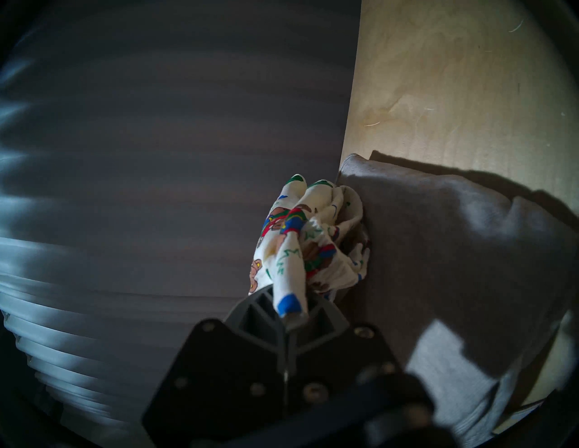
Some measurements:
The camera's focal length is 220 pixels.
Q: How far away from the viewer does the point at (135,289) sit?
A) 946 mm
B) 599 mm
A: A
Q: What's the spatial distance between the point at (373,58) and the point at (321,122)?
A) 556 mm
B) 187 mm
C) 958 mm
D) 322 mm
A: A
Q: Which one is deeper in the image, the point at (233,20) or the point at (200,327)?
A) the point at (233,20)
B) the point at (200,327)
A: A
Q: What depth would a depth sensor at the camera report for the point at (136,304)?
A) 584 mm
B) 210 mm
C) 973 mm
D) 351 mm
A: C
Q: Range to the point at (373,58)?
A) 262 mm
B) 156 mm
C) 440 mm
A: A
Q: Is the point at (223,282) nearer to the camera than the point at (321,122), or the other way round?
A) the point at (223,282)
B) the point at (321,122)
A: B
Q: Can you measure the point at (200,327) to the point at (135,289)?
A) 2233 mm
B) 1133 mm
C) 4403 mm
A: B
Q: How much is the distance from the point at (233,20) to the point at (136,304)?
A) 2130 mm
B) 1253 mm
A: B
